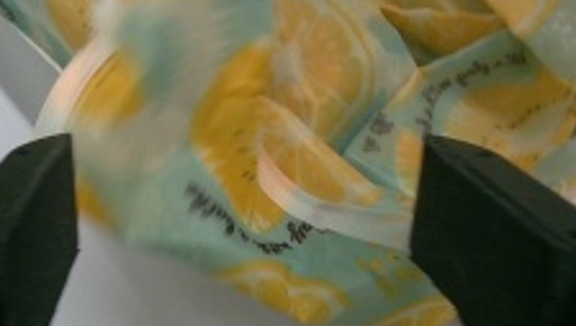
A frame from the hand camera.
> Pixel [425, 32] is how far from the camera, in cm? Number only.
17.8
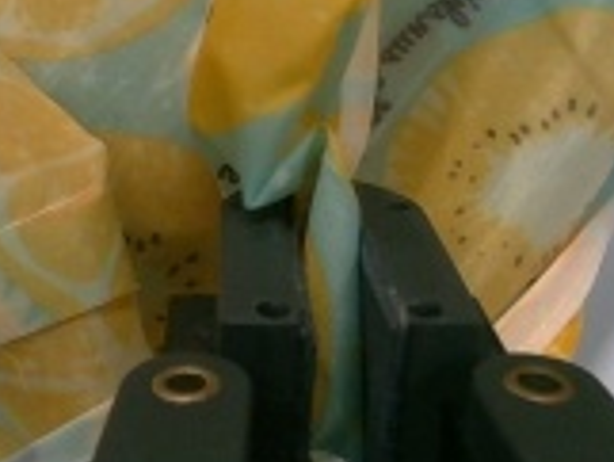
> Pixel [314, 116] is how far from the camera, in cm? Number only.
9.0
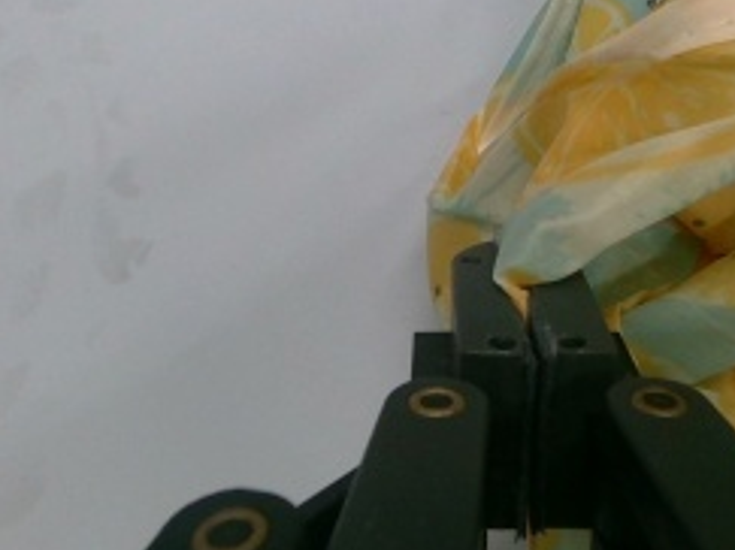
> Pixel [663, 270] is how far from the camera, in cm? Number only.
10.3
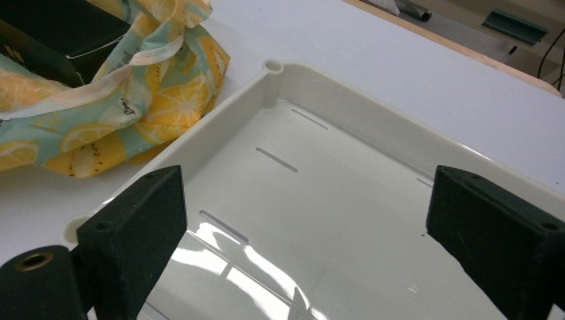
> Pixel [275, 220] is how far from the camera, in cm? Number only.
18.3
